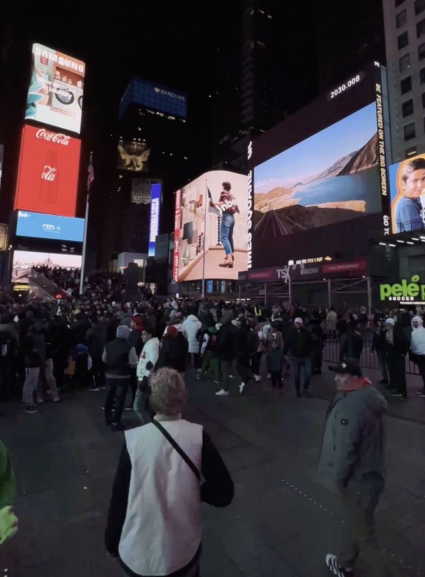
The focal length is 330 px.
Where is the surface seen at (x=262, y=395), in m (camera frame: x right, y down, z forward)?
(1.30, 2.80, 8.70)

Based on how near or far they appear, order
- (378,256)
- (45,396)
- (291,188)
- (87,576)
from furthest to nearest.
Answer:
(291,188) → (378,256) → (45,396) → (87,576)

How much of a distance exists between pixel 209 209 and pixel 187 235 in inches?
301

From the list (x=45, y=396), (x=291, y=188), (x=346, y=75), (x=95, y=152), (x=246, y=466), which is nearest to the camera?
(x=246, y=466)

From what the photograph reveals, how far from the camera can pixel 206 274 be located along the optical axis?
5000 cm

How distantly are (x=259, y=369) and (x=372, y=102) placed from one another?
29.6 m

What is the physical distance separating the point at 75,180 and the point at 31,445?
49.8 metres

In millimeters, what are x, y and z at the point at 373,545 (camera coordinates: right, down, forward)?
(1310, 2092, 2711)

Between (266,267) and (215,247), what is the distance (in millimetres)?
13699

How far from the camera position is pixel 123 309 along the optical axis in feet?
56.2

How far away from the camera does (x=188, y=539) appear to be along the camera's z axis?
1789 mm

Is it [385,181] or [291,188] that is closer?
[385,181]

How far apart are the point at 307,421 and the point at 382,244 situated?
25.9 m

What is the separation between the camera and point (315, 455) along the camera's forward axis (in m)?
5.16

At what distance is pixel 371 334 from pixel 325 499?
17600 mm

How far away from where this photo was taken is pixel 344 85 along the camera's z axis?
108 ft

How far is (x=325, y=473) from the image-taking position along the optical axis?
2797 mm

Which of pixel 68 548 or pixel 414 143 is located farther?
pixel 414 143

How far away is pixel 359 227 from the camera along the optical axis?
98.9 ft

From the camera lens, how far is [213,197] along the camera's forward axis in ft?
169

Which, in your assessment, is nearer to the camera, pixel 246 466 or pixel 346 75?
pixel 246 466

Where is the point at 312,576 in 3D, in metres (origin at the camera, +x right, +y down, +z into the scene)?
(0.84, 2.43, 2.81)

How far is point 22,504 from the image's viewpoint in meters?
3.87
